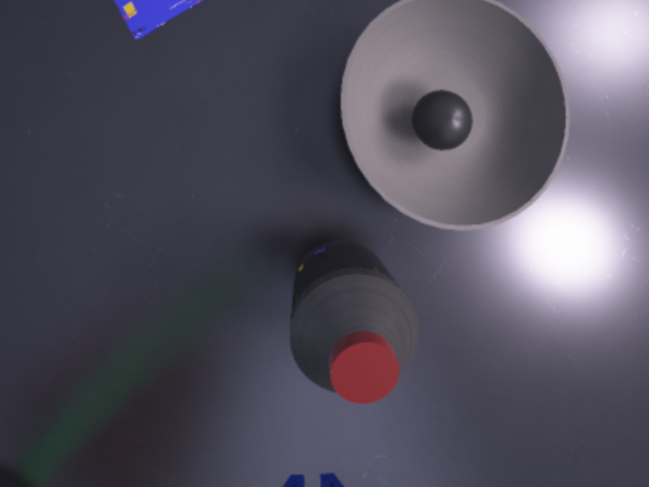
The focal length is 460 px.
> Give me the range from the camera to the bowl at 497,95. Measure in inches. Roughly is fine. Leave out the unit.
12
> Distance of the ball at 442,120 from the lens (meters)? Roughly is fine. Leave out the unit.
0.27
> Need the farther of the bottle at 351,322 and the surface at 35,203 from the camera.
surface at 35,203
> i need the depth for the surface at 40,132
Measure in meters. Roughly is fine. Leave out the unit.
0.30
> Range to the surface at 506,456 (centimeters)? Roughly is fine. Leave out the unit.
36
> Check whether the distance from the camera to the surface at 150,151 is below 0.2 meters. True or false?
false
